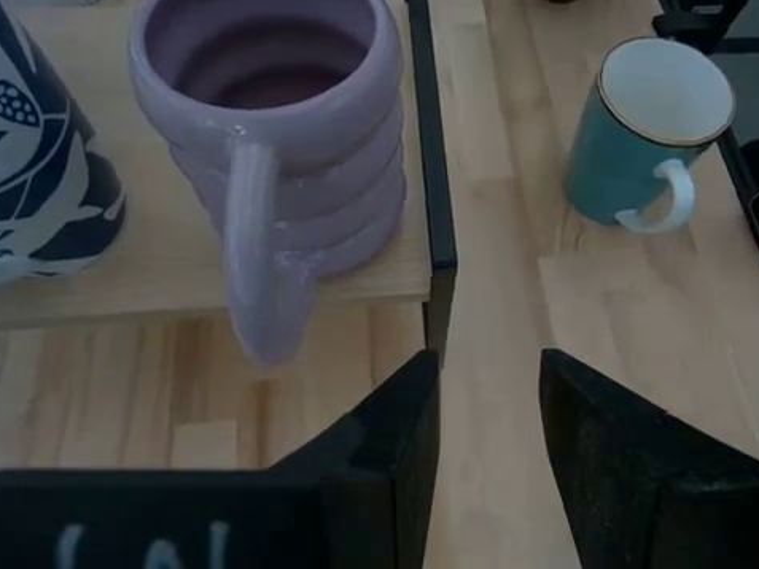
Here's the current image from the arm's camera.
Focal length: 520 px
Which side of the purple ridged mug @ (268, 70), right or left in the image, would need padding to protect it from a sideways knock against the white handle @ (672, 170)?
right
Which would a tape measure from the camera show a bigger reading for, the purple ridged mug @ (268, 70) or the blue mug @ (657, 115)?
the blue mug
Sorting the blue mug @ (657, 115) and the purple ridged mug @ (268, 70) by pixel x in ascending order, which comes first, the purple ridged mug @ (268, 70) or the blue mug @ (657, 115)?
the purple ridged mug
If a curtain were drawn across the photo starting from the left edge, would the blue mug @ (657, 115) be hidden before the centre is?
no
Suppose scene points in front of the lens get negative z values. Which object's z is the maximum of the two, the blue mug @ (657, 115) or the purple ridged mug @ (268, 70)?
the purple ridged mug
